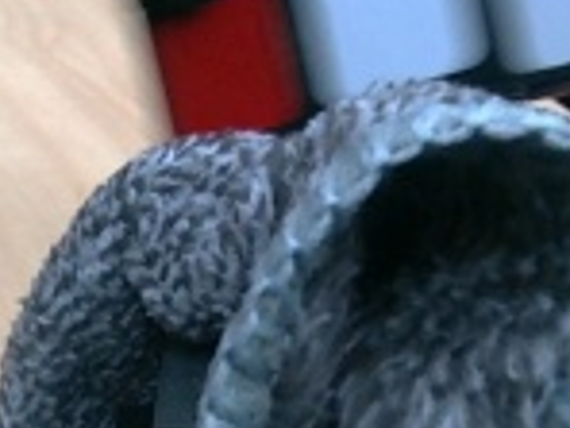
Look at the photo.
What depth does the camera see the point at column 340, row 163 at, in cm? Number only.
6.4
Going by depth from the camera, is the point at column 521, row 210 the nearer one relative to the point at column 98, row 113?
yes
Range to the point at column 491, row 175, in cm? Number only.
7.1
Please report the distance between the lens and the point at column 529, row 214. (Unit: cm) Number only.
7.0
